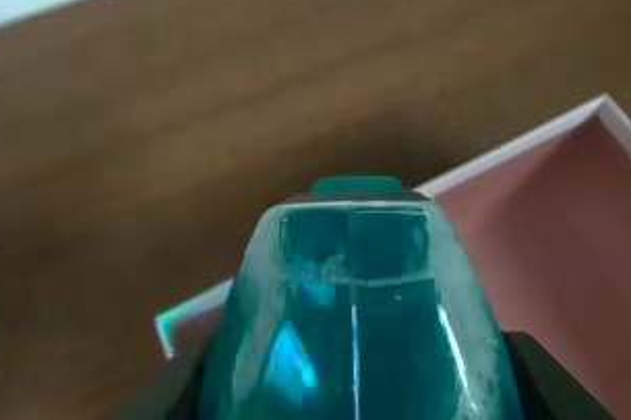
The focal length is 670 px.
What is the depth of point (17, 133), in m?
0.365
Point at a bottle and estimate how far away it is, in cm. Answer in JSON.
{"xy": [361, 400], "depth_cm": 6.6}
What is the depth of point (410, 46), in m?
0.398
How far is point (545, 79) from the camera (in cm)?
38.8
